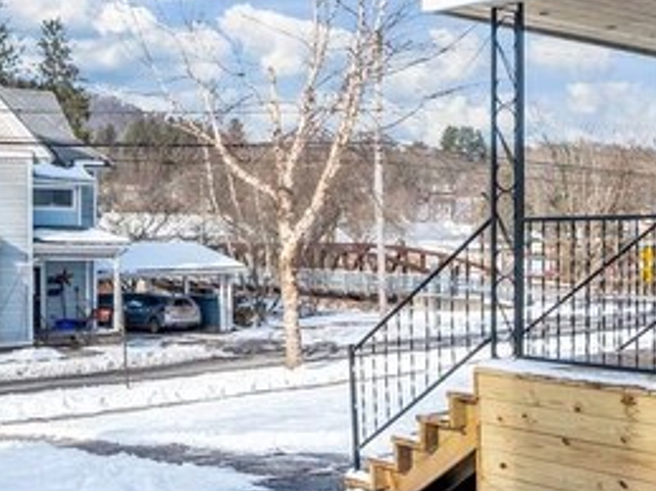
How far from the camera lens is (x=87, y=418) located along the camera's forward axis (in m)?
11.9

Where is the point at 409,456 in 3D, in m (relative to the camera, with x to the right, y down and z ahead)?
(0.53, 1.40, 6.96)

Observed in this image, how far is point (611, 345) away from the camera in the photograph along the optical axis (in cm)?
937

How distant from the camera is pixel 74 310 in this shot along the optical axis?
88.1 feet

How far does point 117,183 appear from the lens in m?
54.4

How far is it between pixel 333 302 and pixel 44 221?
11.5 metres

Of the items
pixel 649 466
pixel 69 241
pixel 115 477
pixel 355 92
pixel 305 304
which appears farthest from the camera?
pixel 305 304

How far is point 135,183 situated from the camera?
5596 centimetres

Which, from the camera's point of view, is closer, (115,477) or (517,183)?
(517,183)

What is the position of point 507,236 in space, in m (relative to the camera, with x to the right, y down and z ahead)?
(1.27, -0.06, 7.45)

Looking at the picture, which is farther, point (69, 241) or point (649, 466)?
point (69, 241)

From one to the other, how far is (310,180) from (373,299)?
4642 mm

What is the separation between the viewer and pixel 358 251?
125ft

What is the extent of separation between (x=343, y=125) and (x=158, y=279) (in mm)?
14817

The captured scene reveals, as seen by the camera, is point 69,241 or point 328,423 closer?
point 328,423

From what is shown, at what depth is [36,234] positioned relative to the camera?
2540 cm

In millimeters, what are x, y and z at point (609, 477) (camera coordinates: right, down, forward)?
(1480, 1222, 5562)

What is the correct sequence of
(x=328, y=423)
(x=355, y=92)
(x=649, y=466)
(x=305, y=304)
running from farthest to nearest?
(x=305, y=304), (x=355, y=92), (x=328, y=423), (x=649, y=466)

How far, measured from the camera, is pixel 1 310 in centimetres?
2338

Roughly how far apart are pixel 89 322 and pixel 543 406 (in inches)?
844

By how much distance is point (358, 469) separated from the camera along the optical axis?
772 cm

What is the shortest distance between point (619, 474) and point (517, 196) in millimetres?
1655

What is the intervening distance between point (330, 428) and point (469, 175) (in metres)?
50.7
